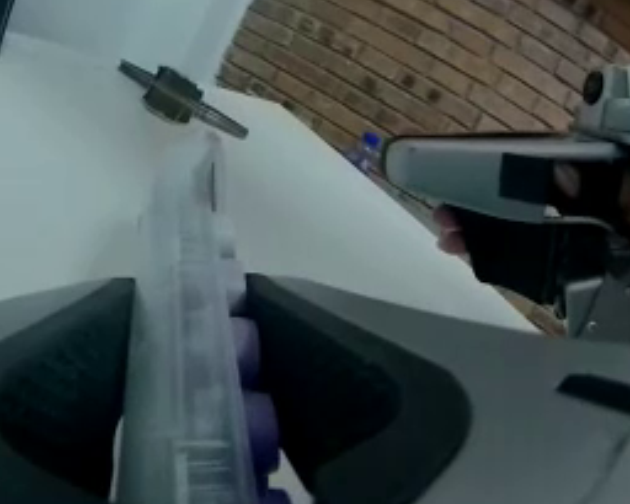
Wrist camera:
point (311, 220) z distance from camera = 0.381 meters
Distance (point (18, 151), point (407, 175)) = 0.239 meters
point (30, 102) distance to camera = 0.225 meters
